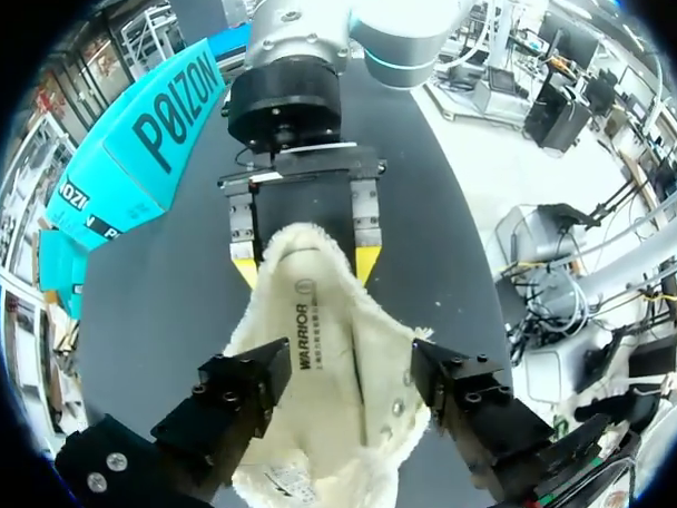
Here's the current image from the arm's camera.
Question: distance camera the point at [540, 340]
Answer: Roughly 65 cm from the viewpoint.

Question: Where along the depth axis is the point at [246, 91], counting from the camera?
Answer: The point at [246, 91] sits about 10 cm away.

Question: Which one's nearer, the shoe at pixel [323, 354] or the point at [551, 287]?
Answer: The shoe at pixel [323, 354] is the nearer one.

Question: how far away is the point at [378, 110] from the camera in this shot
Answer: 31 cm.

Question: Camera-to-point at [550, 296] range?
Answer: It's roughly 62 cm from the lens.

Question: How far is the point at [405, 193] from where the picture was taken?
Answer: Maybe 24 cm.

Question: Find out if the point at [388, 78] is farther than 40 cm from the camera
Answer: nope

